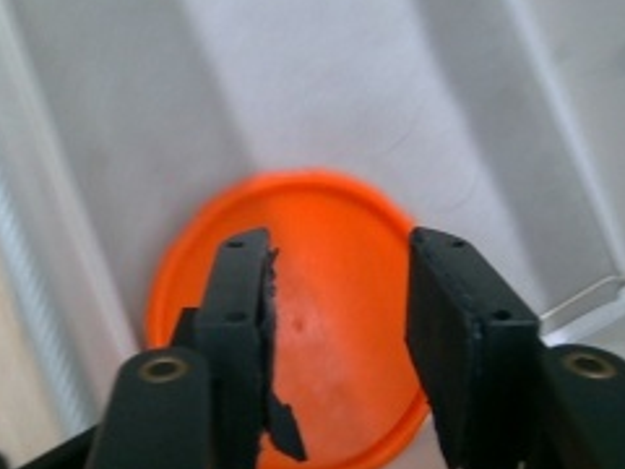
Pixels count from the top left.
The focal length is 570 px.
How far is the orange disc at <334, 280> from me, looking through this camera? In centimetres, please. Format: JSON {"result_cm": 26.4}
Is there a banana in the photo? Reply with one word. No
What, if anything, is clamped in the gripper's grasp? Nothing appears to be clamped
Camera-to-spot at <243, 149> range? In centimetres, please. Format: JSON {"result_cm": 28.7}
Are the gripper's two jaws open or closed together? Open, with a gap between them
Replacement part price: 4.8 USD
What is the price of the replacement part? 4.8 USD
In three-dimensional space, how far apart are the spot at <243, 149> and the orange disc at <334, 280>? In centimetres, please. Format: JSON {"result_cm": 8.2}
